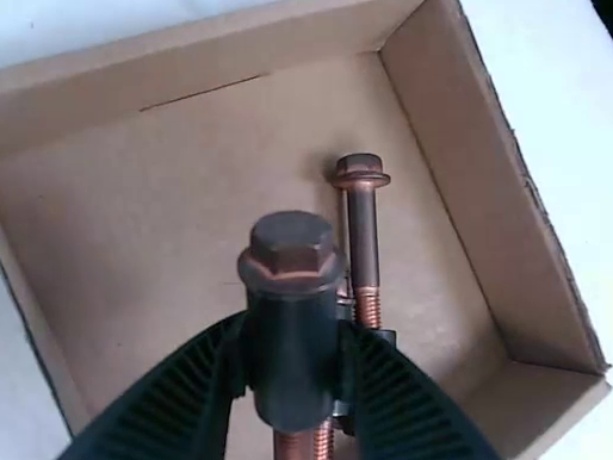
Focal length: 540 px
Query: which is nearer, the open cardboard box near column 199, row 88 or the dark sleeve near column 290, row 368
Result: The dark sleeve
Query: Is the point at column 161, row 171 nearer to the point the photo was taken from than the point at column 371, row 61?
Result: Yes
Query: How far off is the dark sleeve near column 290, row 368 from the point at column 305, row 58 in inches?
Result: About 4.9 inches
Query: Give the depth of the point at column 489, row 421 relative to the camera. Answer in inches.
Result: About 7.5 inches
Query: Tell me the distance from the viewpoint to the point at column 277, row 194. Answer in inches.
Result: About 7.6 inches
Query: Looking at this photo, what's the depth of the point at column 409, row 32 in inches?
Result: About 7.9 inches
